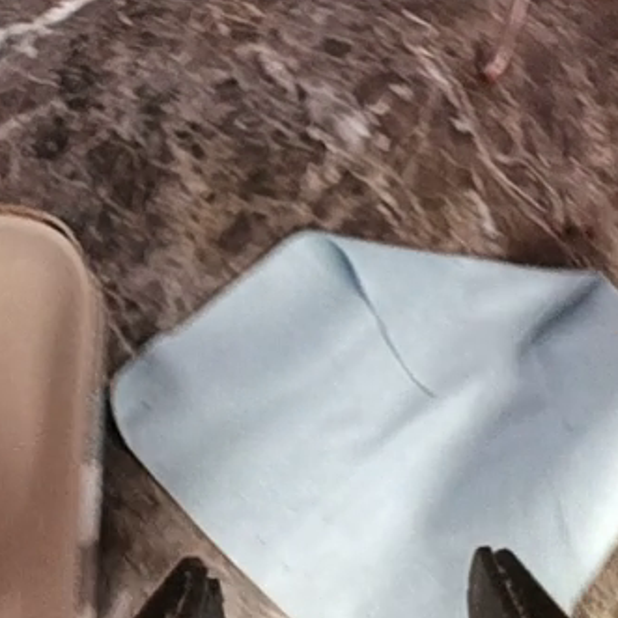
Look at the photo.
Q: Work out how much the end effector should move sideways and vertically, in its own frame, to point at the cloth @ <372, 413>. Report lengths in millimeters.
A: Shift 8 millimeters to the right and 25 millimeters down.
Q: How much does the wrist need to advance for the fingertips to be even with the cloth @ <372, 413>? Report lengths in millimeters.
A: Close to 76 millimeters.
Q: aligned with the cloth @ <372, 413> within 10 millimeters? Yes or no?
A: no
